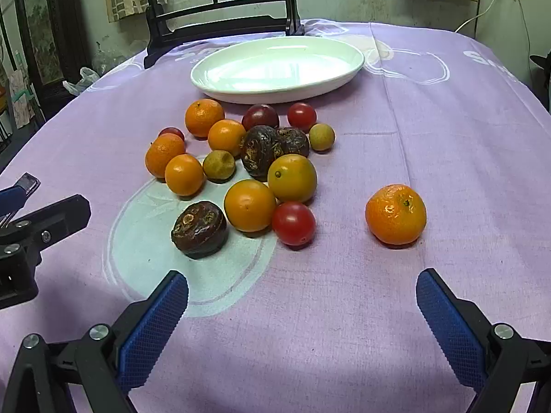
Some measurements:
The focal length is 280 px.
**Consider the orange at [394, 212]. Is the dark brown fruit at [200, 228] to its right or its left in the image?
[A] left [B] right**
A

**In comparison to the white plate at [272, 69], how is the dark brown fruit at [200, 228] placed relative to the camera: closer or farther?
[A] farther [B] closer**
B

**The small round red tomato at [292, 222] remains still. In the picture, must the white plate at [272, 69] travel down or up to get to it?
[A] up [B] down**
B

